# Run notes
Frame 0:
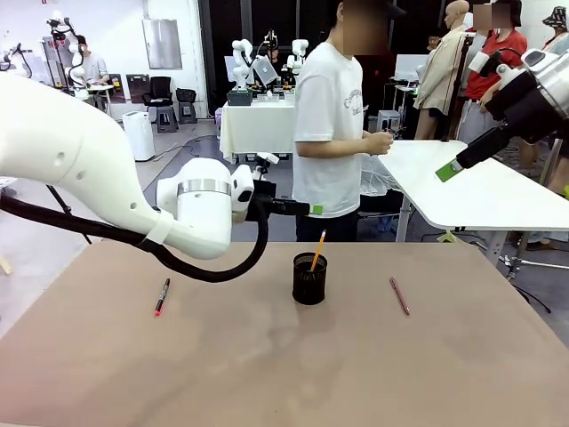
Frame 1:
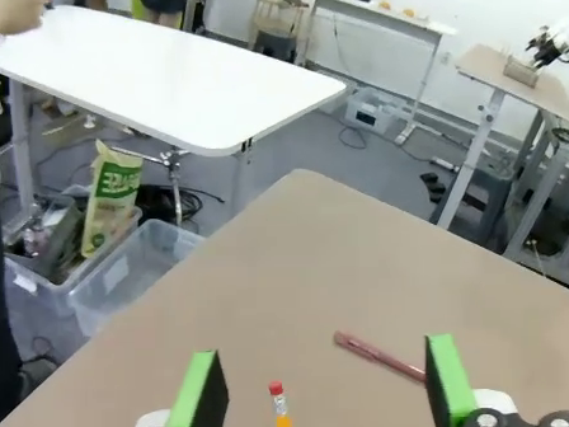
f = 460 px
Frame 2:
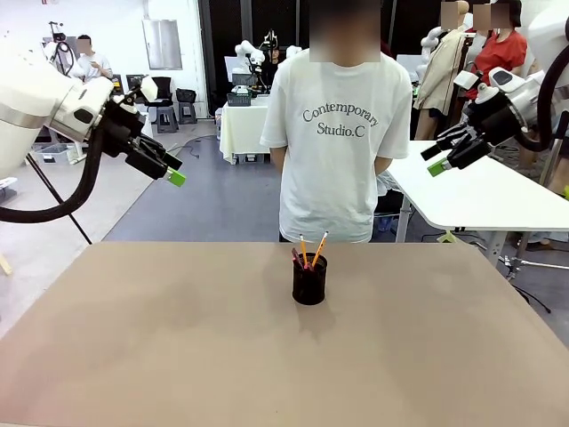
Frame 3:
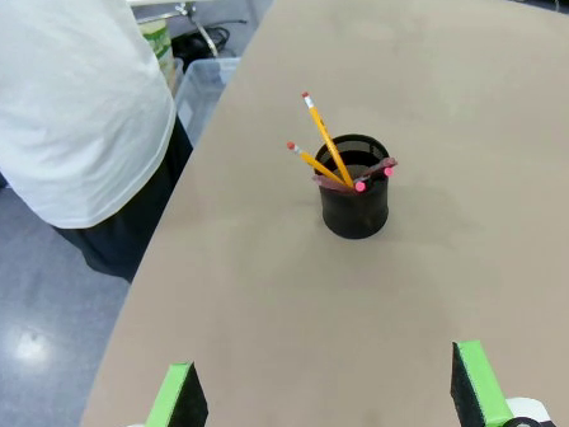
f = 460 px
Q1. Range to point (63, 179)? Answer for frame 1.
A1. 2.24 m.

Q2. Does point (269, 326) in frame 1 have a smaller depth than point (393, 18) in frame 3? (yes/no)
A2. Yes.

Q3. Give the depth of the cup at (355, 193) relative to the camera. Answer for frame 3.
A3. 0.48 m.

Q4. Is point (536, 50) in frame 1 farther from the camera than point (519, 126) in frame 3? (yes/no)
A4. Yes.

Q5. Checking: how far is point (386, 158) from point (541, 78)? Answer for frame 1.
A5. 1.24 m.

